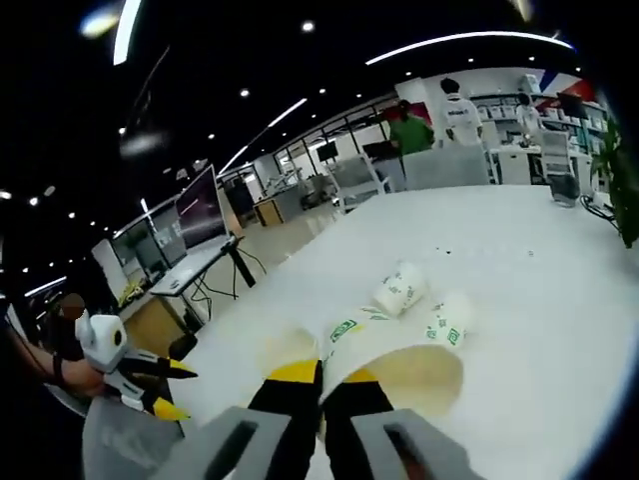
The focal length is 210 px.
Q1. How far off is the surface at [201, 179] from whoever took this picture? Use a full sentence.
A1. The surface at [201, 179] appears at a camera distance of 1.9ft.

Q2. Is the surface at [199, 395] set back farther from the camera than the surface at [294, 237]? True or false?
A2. false

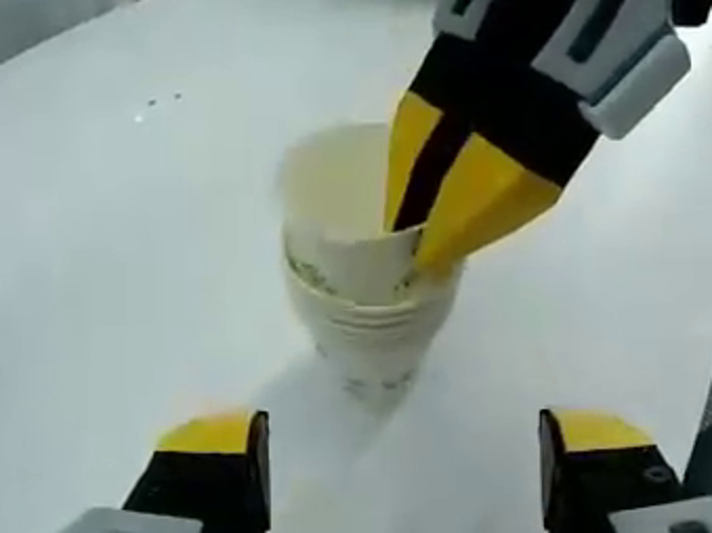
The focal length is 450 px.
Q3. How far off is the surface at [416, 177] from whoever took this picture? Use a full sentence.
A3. The surface at [416, 177] appears at a camera distance of 0.5ft.

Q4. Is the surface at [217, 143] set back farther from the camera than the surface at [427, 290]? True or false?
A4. true

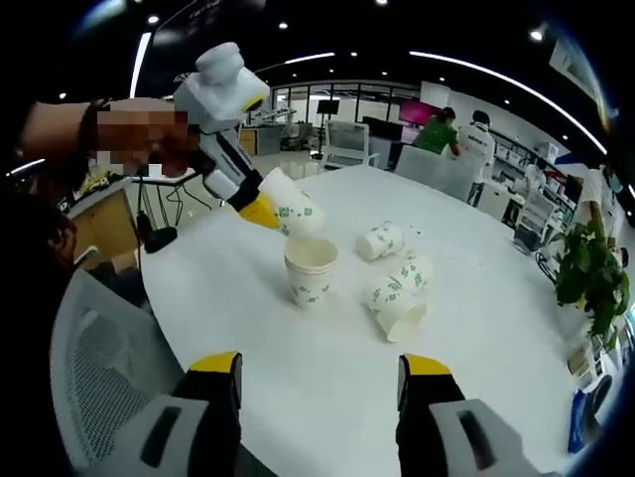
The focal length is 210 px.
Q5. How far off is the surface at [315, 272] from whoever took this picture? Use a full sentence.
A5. The surface at [315, 272] appears at a camera distance of 0.8ft.

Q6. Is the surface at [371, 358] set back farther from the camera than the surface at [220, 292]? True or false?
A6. false

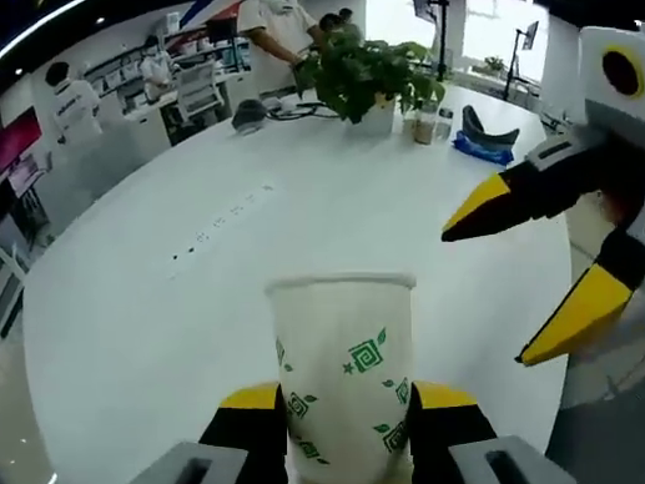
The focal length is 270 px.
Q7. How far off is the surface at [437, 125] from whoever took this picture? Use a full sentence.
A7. The surface at [437, 125] appears at a camera distance of 2.2ft.

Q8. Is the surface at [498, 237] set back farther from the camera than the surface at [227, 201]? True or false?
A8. false

